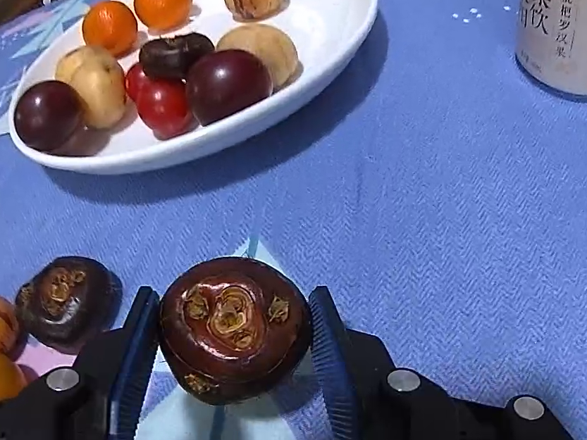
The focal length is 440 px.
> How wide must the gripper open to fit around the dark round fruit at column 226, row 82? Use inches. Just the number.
1.5
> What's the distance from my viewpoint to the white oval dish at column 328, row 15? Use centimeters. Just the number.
26.9
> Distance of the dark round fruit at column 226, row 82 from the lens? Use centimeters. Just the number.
18.8
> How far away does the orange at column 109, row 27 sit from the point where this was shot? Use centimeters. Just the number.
30.7
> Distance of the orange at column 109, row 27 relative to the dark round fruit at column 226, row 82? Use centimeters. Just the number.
16.9
